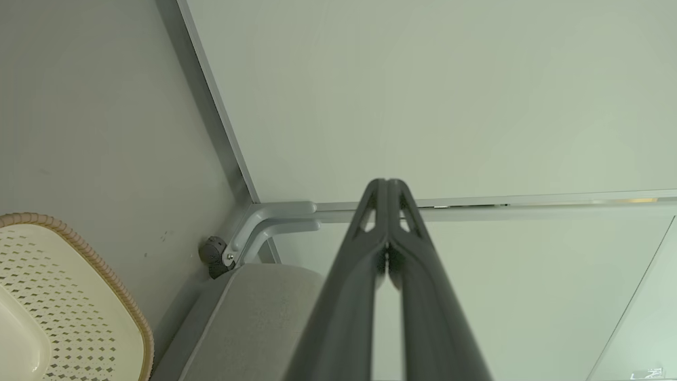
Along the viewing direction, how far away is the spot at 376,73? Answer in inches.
Roughly 27.5 inches.
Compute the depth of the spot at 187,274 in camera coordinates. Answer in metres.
Its depth is about 0.800 metres.
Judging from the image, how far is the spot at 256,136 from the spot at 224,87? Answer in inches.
Around 5.4 inches, point to point.
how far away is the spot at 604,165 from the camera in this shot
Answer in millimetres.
It's roughly 735 millimetres from the lens.
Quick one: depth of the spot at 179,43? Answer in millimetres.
Approximately 778 millimetres.
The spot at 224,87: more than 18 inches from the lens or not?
yes
